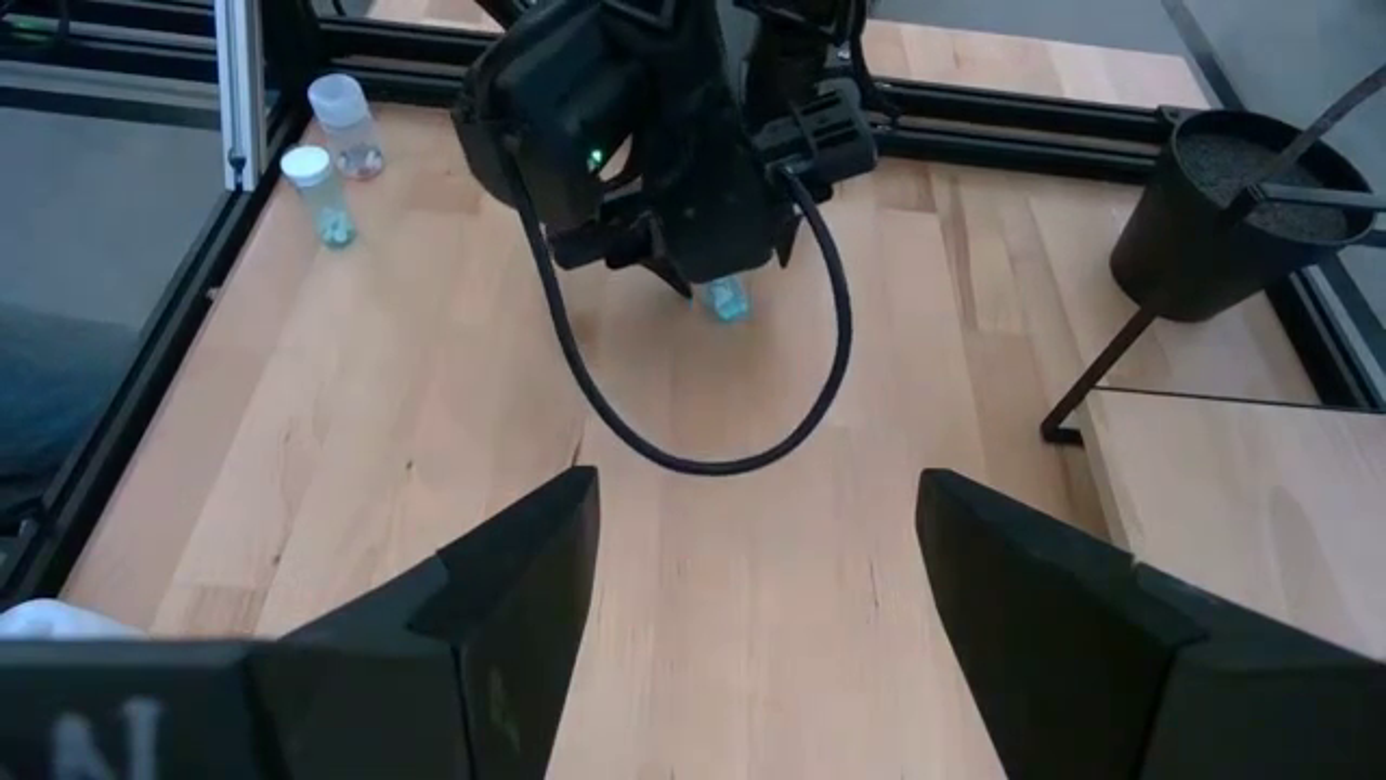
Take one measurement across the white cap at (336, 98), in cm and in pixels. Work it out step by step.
Physical size ≈ 3.3 cm
Edge pixels: (329, 76), (346, 125)
Size in pixels = √((346 − 329)² + (125 − 76)²) = 52 px
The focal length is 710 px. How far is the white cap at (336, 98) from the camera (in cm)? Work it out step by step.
Distance from the camera = focal length × physical size ÷ size in pixels = 710 × 3.3 ÷ 52 = 45.1 cm
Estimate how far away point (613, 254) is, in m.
0.387
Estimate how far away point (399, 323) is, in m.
0.433
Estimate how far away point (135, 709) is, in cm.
3.4
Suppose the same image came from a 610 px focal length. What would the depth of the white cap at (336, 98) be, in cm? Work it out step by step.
Distance from the camera = focal length × physical size ÷ size in pixels = 610 × 3.3 ÷ 52 = 38.7 cm
